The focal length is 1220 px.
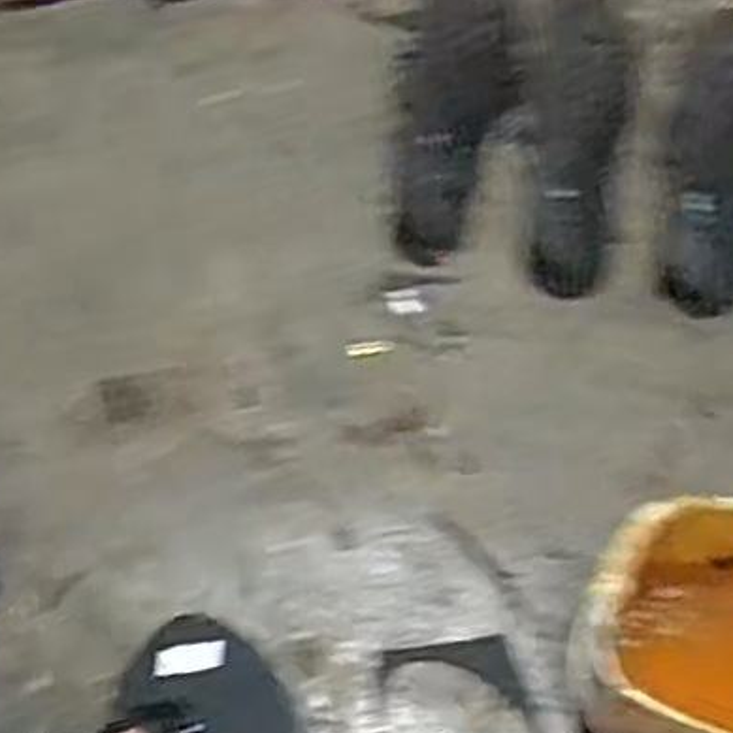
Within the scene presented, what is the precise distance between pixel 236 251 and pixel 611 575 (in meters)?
0.35

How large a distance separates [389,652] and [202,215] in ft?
1.09

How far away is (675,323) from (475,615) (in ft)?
0.80

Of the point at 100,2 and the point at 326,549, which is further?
the point at 100,2

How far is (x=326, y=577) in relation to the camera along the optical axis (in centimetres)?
68.3

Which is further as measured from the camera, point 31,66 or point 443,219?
point 31,66

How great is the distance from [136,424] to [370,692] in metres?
0.22

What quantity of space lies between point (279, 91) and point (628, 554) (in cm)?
43.5

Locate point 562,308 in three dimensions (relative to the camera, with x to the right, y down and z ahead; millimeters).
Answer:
(124, -36, 786)

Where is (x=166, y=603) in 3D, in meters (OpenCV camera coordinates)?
(-0.112, 0.133, 0.667)

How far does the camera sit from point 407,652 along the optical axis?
26.07 inches

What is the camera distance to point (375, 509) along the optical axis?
0.71m

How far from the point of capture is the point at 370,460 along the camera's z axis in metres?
0.72

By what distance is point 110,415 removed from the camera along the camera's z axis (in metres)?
0.74

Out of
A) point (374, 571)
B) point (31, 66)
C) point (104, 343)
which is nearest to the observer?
point (374, 571)

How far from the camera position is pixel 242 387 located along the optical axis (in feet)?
2.45

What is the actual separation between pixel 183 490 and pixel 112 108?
321mm

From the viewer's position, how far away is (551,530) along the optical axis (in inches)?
27.97

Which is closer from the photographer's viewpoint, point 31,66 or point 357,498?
point 357,498

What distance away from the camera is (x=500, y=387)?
758 mm

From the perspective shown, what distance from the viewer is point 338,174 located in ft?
2.71

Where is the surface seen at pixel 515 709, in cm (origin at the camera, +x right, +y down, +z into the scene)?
(8.0, 18.4, 64.3)

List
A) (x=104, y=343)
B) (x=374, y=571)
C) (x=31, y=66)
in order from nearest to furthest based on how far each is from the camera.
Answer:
(x=374, y=571) < (x=104, y=343) < (x=31, y=66)
